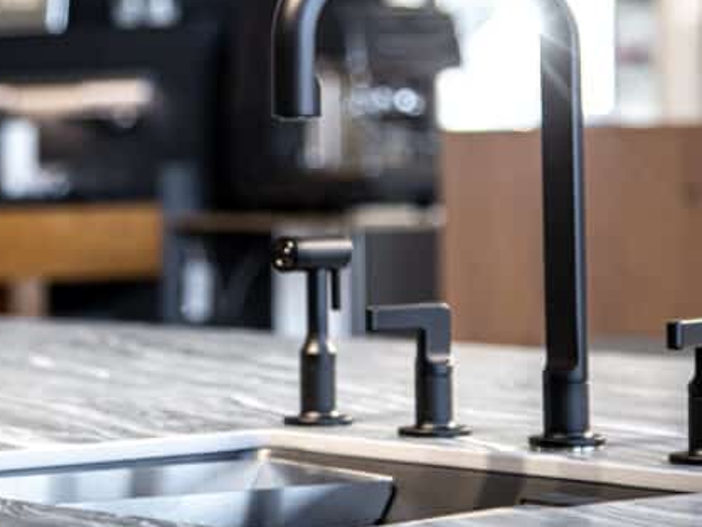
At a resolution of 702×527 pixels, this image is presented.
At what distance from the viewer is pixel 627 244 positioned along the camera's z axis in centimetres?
352

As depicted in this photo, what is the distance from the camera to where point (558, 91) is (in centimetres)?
139

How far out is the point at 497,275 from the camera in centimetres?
365

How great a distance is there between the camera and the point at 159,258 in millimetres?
7176

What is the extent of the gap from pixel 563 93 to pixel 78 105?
246 inches

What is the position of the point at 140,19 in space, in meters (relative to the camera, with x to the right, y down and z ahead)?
(-0.75, -0.87, 7.63)

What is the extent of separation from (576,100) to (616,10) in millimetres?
10143

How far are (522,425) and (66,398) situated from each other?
0.43 metres

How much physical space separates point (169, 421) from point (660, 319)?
1.98 metres

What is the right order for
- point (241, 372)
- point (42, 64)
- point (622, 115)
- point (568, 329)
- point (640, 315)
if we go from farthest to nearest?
point (622, 115), point (42, 64), point (640, 315), point (241, 372), point (568, 329)

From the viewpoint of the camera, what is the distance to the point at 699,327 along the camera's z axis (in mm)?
1285

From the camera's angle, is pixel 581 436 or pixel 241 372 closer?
pixel 581 436

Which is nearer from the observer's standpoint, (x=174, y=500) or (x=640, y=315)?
(x=174, y=500)

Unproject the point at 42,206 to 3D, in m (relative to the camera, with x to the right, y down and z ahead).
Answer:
(-1.00, -0.19, 6.99)

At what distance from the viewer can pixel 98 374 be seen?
1985 mm

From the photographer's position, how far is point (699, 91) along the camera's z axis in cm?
422

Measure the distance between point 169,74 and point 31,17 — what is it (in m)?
0.65

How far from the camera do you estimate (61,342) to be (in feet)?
7.68

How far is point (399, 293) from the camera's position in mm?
5666

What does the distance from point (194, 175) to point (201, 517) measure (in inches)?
237

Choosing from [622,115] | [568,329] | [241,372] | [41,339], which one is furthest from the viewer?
[622,115]

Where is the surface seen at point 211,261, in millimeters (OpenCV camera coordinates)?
(-475, -6, 7337)

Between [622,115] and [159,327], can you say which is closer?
[159,327]
